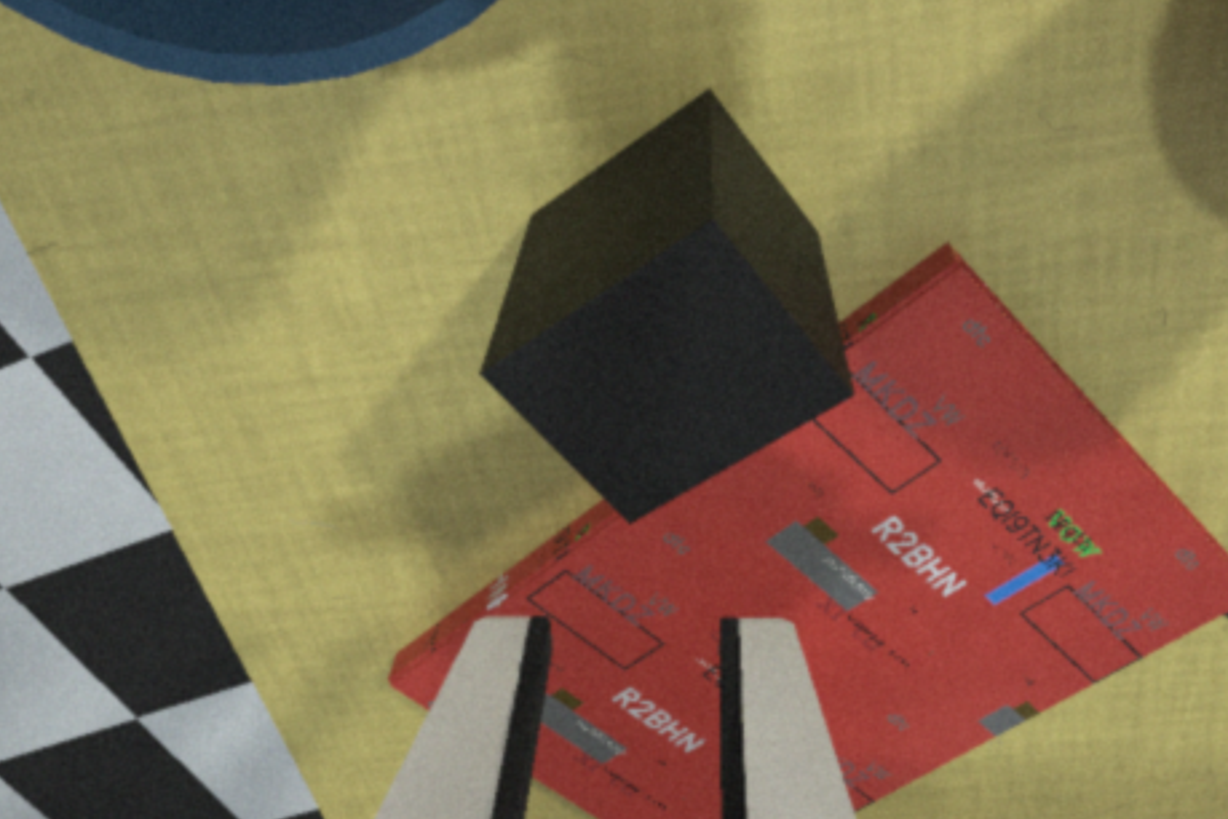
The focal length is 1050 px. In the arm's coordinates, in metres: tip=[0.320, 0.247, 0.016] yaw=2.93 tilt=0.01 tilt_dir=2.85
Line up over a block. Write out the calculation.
Block: at (670, 314)
Going straight down, the gripper lands at: (651, 392)
Gap right in the image ≈ 0.003 m
Gap up in the image ≈ 0.013 m
Image right, in the arm's axes = (cos(yaw), sin(yaw)) = (cos(2.93), sin(2.93)) = (-0.978, 0.210)
Image up, in the arm's axes = (-sin(yaw), cos(yaw)) = (-0.210, -0.978)
Move = gap right × image right + gap up × image up = 0.003 × (-0.978, 0.210) + 0.013 × (-0.210, -0.978) = (-0.006, -0.012) m
Goal = tip + move = (0.320, 0.247) + (-0.006, -0.012) = (0.314, 0.235) m
Length of the move = √((-0.006)² + (-0.012)²) = 0.013 m
Lined up to begin with (within 0.02 m)? 0.013 < 0.02, so yes
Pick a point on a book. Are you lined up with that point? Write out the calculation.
Book: at (884, 560)
Going straight down, the gripper lands at: (651, 392)
Gap right in the image ≈ 0.049 m
Gap up in the image ≈ -0.079 m
Image right, in the arm's axes = (cos(yaw), sin(yaw)) = (cos(2.93), sin(2.93)) = (-0.978, 0.210)
Image up, in the arm's axes = (-sin(yaw), cos(yaw)) = (-0.210, -0.978)
Move = gap right × image right + gap up × image up = 0.049 × (-0.978, 0.210) + (-0.079) × (-0.210, -0.978) = (-0.031, 0.088) m
Goal = tip + move = (0.320, 0.247) + (-0.031, 0.088) = (0.289, 0.335) m
Length of the move = √((-0.031)² + 0.088²) = 0.093 m
Lined up (within 0.02 m)? 0.093 ≥ 0.02, so no
